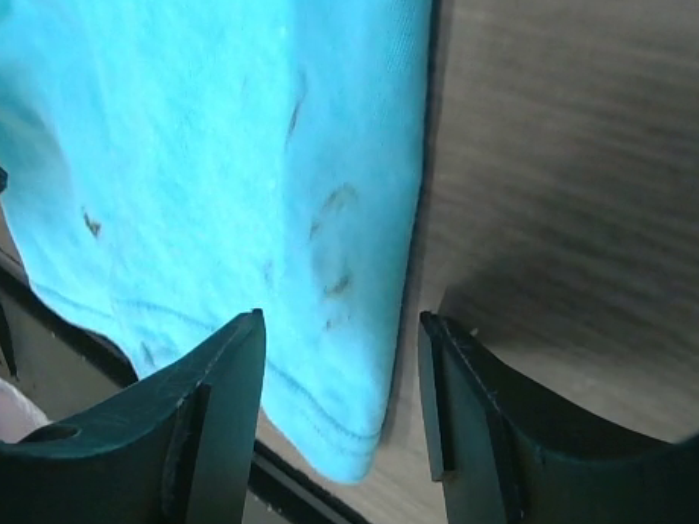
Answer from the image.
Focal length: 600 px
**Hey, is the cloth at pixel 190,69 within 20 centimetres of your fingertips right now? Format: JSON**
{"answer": true}

